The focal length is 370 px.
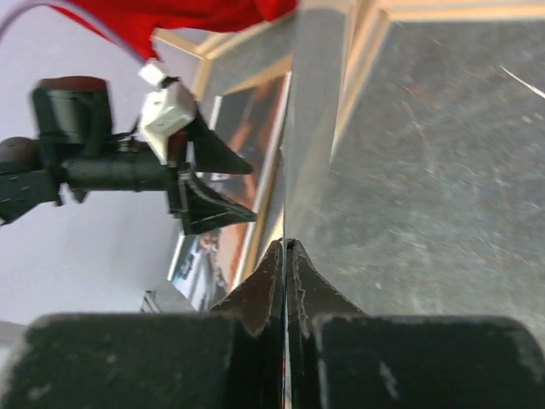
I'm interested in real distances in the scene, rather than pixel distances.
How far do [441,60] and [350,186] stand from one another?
141 mm

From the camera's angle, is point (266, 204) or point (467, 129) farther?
point (266, 204)

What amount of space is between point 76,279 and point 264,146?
58.6 cm

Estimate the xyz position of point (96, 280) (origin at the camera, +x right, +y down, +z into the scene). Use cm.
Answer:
(-40.8, 17.8, 87.5)

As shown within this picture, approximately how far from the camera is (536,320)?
21.0 centimetres

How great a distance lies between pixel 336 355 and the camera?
3.1cm

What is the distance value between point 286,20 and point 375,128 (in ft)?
1.081

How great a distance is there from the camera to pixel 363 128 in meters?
0.380

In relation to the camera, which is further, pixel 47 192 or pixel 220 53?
pixel 220 53

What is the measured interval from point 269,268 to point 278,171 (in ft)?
1.331

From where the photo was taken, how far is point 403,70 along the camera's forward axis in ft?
1.148

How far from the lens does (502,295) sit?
0.752ft

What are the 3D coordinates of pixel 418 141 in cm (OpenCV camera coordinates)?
(12.8, -5.5, 31.6)

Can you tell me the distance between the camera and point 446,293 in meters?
0.262

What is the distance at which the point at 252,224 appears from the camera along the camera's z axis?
0.529m

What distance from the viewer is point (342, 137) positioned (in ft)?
1.332

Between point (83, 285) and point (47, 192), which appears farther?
point (83, 285)
